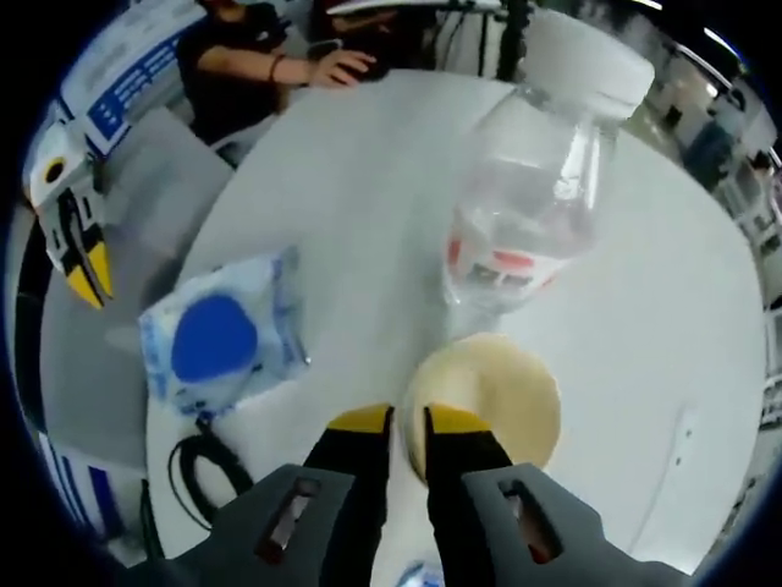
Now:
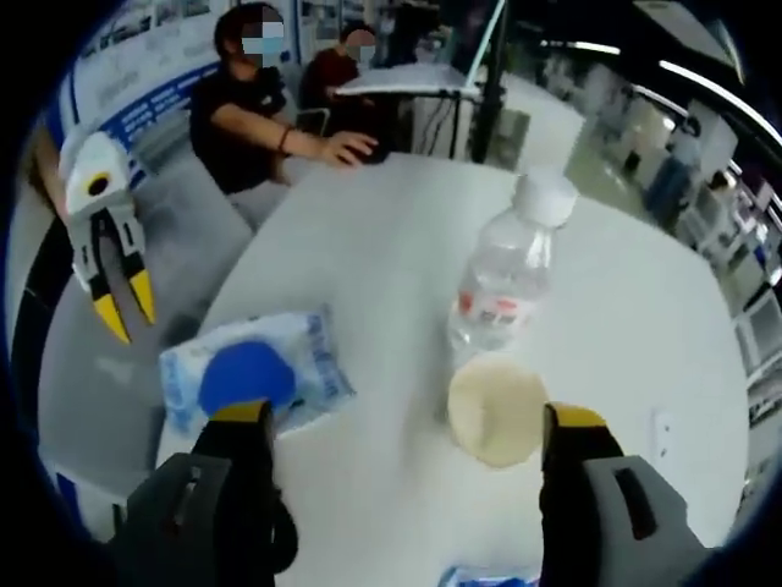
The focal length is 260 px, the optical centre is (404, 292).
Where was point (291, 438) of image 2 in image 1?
[249, 408]
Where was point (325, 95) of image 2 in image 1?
[333, 24]
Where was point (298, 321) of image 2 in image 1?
[263, 268]
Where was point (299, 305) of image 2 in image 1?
[269, 249]
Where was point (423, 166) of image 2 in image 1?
[428, 83]
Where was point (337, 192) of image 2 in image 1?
[328, 115]
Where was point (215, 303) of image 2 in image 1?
[190, 255]
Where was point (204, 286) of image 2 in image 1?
[185, 237]
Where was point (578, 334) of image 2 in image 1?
[614, 299]
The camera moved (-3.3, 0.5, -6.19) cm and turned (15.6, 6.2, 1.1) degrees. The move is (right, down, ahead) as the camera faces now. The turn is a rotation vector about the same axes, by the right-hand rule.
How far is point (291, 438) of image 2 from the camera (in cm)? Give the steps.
Same point in image 1: (249, 408)
Lens distortion: too large to triangulate
Estimated depth ≈ 18.4 cm
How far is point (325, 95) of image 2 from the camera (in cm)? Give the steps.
Same point in image 1: (333, 24)
Lens distortion: too large to triangulate
Estimated depth ≈ 129.3 cm
